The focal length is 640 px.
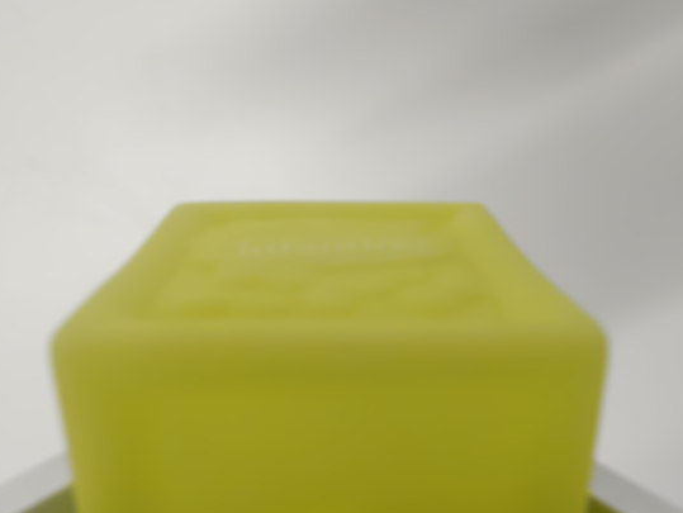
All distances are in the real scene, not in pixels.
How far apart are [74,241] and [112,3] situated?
0.129m

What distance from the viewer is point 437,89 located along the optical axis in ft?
1.092

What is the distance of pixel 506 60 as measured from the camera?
329 mm

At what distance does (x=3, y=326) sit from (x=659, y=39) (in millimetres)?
390

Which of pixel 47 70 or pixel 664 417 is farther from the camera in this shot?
pixel 664 417

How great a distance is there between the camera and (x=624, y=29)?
0.324 m

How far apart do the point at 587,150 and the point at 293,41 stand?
6.47 inches

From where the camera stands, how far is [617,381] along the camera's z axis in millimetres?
379

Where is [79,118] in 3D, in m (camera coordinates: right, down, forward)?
(-0.139, -0.073, 0.339)

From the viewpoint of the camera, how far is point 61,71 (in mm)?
332

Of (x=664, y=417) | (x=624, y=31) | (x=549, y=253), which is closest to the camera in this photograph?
(x=624, y=31)

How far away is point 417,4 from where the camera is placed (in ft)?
1.054

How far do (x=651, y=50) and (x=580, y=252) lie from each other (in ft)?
0.360

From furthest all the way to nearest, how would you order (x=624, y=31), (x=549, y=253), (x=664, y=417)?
(x=664, y=417) > (x=549, y=253) > (x=624, y=31)

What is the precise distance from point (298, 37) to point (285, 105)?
3.5cm

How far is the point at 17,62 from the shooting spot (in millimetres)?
331

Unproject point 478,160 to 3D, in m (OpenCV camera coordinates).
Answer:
(0.073, -0.052, 0.343)

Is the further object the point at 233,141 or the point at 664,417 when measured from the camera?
the point at 664,417

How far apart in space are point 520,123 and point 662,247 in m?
0.106

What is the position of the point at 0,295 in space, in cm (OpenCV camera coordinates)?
(-19.5, 2.2, 36.9)

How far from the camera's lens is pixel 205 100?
1.099 ft

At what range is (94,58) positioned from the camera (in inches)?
13.00

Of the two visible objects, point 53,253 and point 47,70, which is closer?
point 47,70
